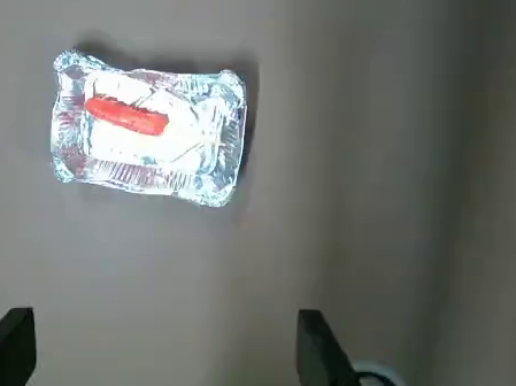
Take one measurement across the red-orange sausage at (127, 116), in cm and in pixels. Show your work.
Real size ≈ 10.0 cm
Edge pixels: (85, 104), (164, 127)
Apparent size = √((164 − 85)² + (127 − 104)²) = 82 px
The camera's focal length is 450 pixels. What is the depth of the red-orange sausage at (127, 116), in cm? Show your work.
Depth = focal length × real size / apparent size = 450 × 10.0 / 82 = 54.9 cm
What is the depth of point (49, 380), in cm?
67.0
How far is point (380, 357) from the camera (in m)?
0.610
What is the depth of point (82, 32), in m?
0.535
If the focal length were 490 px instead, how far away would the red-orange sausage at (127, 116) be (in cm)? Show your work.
Depth = focal length × real size / apparent size = 490 × 10.0 / 82 = 59.8 cm
